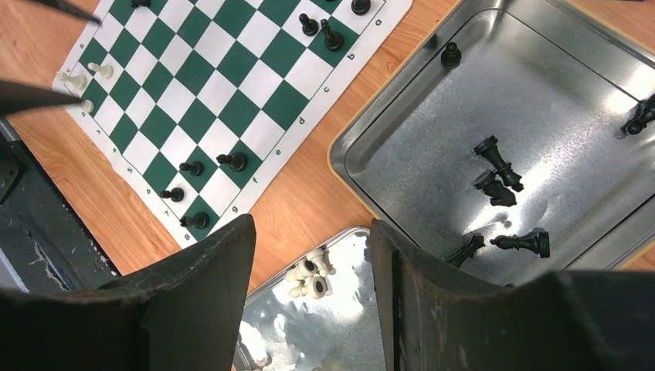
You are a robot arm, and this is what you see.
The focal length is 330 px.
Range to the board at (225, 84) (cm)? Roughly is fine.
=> 35
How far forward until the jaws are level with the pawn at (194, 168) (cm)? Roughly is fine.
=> 15
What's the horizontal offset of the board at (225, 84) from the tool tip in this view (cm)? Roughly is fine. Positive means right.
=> -10
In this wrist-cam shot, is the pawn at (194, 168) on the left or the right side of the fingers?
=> left
